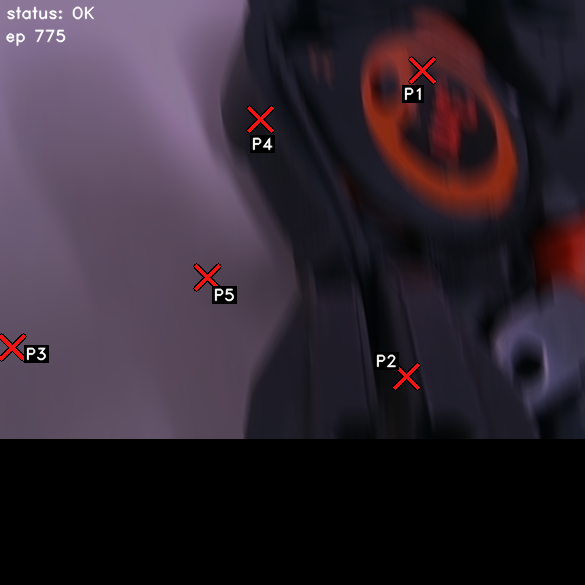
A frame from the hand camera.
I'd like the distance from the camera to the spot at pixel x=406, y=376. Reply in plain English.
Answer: 6.5 centimetres from the camera.
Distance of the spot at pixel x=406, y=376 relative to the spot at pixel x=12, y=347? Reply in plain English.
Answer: approx 7.8 centimetres
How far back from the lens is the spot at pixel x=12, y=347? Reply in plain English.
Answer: The depth is 10.2 centimetres.
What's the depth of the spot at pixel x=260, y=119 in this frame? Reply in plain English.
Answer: 10.5 centimetres.
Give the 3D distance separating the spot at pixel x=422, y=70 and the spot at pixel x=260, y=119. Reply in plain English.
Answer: I get 4.1 centimetres.
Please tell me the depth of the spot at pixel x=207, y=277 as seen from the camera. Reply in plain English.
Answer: The depth is 11.9 centimetres.
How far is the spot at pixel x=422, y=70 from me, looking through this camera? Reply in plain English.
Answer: Roughly 11.9 centimetres from the viewpoint.
